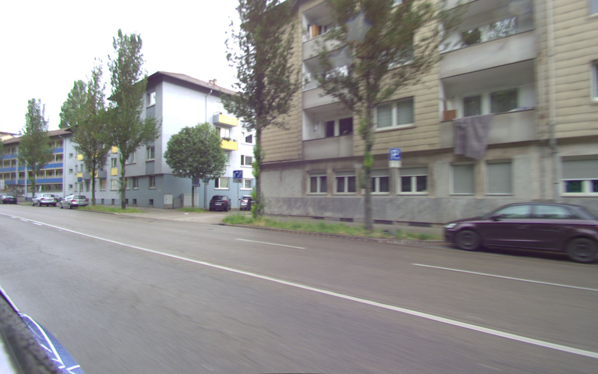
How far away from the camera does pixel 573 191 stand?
35.8ft

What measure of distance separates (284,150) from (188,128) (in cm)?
1168

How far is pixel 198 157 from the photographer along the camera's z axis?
26551 millimetres

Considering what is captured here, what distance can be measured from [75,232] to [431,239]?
12.2 m

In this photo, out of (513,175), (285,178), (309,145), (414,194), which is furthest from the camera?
(285,178)

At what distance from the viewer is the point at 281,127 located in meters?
19.9

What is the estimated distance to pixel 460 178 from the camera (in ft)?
44.1

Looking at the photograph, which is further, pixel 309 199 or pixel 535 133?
pixel 309 199

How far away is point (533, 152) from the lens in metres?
11.7

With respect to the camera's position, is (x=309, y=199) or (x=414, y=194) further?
(x=309, y=199)

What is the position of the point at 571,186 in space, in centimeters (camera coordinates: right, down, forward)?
(999, 1, 1122)

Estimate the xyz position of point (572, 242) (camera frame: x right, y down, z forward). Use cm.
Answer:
(670, 132, 749)

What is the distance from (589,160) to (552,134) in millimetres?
1369

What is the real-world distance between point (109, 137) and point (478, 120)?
26.4 meters

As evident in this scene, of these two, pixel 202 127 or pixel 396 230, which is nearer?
pixel 396 230

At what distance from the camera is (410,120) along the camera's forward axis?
14492mm

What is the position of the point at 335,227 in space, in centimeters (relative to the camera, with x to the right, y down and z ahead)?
(163, 157, 1222)

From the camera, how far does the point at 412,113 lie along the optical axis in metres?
14.7

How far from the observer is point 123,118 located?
24966mm

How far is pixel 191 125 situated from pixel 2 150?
229 feet

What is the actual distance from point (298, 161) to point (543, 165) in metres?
11.7

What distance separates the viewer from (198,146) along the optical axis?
26216mm

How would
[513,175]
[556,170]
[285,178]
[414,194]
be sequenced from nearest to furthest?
[556,170]
[513,175]
[414,194]
[285,178]
